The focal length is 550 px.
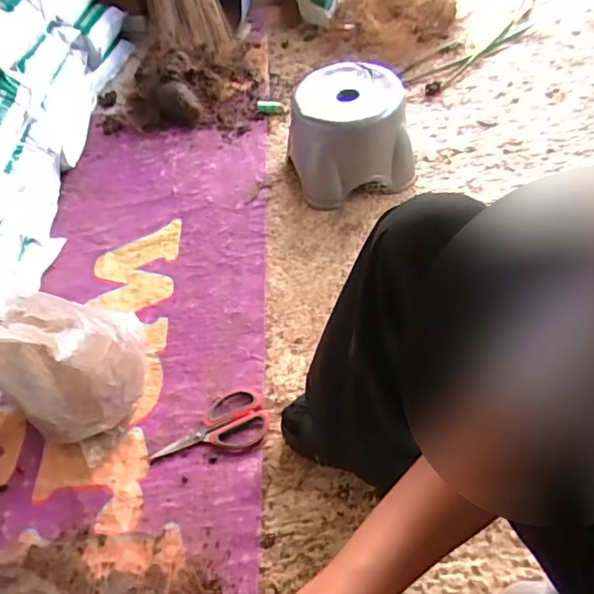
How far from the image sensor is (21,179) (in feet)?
3.493

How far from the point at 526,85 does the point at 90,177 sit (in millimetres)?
1003

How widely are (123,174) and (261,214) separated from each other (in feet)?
1.189

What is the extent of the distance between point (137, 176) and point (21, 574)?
0.799m

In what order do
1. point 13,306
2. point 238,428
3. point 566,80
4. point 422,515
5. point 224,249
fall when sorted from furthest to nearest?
point 566,80
point 224,249
point 238,428
point 13,306
point 422,515

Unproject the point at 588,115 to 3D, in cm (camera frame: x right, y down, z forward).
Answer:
(61.4, -38.1, 114.7)

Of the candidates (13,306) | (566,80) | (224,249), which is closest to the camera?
(13,306)

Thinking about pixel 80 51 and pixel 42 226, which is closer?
pixel 42 226

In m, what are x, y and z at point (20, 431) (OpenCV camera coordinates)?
(-0.449, 0.219, 0.887)

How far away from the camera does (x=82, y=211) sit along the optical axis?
116.6 centimetres

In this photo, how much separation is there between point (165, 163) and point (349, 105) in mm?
450

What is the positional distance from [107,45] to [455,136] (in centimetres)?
90.3

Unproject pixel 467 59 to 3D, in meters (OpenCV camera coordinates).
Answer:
(0.404, -0.562, 1.293)

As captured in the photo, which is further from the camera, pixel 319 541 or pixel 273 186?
pixel 273 186

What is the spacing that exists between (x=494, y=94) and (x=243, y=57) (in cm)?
64.3

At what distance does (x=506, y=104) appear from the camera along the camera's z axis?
119.9 centimetres

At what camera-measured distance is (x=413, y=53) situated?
1.293 meters

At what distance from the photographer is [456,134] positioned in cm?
115.3

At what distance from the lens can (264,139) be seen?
3.966 ft

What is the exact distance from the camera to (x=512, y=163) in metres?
1.088

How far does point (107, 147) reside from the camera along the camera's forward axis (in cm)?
127.5

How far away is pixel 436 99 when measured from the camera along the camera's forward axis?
122.2 centimetres

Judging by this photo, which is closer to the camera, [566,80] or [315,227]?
[315,227]
